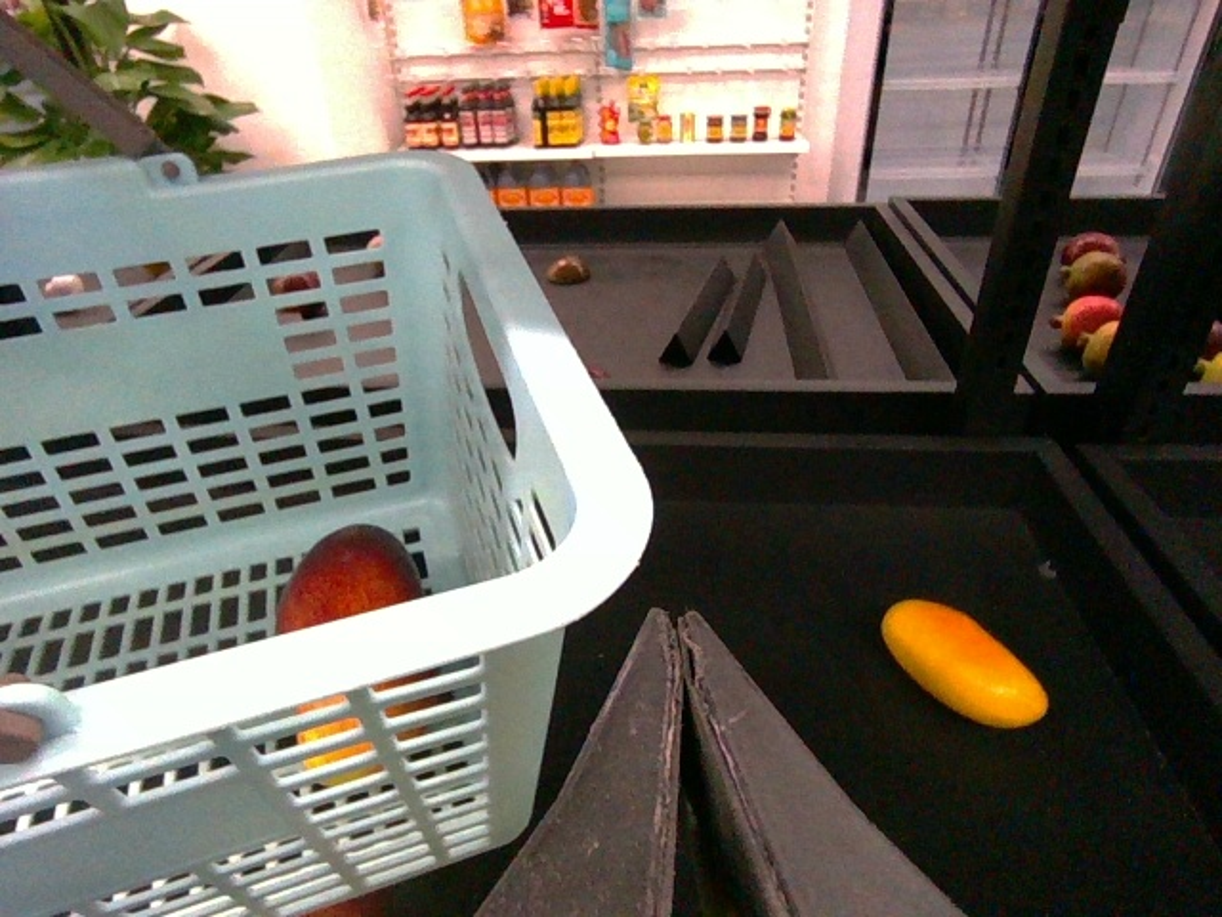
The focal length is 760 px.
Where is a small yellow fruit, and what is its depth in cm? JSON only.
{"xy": [951, 658], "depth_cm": 57.1}
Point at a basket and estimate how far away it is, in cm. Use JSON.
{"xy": [201, 419], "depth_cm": 39.6}
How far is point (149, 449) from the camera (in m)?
0.401
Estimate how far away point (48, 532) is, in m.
0.401
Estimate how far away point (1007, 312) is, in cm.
70.5
